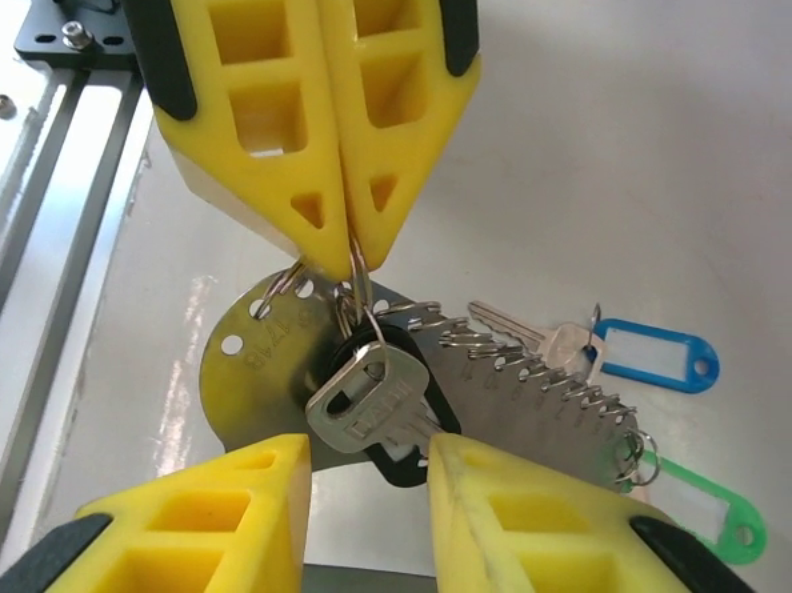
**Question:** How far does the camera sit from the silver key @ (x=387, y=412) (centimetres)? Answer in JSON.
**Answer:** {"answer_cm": 11}

